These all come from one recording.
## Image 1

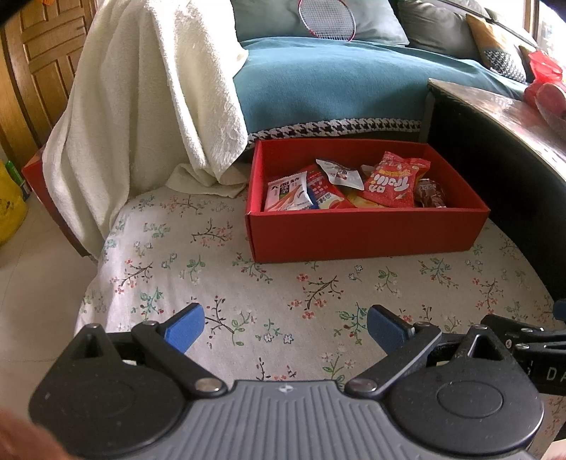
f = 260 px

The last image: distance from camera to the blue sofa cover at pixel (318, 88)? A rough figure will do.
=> 34cm.
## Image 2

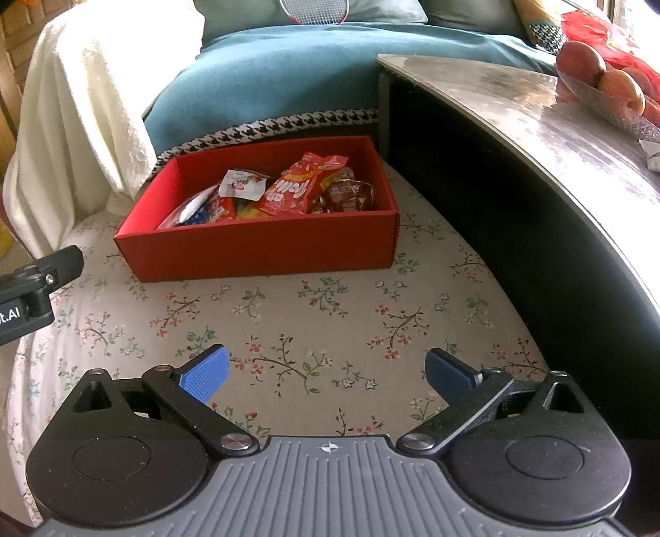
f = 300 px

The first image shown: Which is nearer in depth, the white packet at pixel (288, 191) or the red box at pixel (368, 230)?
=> The red box.
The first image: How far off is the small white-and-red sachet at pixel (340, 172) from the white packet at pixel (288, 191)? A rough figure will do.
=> 8cm.
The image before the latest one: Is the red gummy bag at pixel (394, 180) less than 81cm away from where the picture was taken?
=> Yes.
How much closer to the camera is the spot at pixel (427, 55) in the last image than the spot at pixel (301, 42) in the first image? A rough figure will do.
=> 20cm.
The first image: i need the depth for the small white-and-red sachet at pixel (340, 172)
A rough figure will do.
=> 34cm.
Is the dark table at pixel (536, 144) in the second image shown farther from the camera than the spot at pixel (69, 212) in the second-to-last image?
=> No.
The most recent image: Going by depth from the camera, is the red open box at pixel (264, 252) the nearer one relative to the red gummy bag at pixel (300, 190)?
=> Yes.
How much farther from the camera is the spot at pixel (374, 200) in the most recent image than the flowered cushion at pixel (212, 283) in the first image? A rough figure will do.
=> 6cm.
